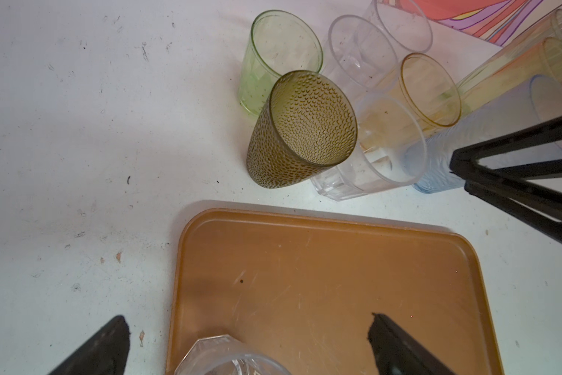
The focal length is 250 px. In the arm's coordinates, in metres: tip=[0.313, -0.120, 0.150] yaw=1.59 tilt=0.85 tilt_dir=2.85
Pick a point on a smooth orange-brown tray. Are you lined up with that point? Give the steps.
Smooth orange-brown tray: pixel (285, 282)
Where the gripper would land, going straight down: (195, 305)
Gap right in the picture ≈ 0.086 m
Gap up in the picture ≈ 0.016 m
Picture right, in the arm's axes = (cos(yaw), sin(yaw)) = (cos(1.59), sin(1.59)) = (-0.019, 1.000)
Picture up, in the arm's axes = (-sin(yaw), cos(yaw)) = (-1.000, -0.019)
Move = gap right · picture right + gap up · picture up = 0.086 · (-0.019, 1.000) + 0.016 · (-1.000, -0.019) = (-0.018, 0.086) m
New position = tip + move = (0.313, -0.120) + (-0.018, 0.086) = (0.295, -0.034) m
Distance to move = √((-0.018)² + 0.086²) = 0.088 m
Lined up (within 0.02 m)? 0.088 ≥ 0.02, so no
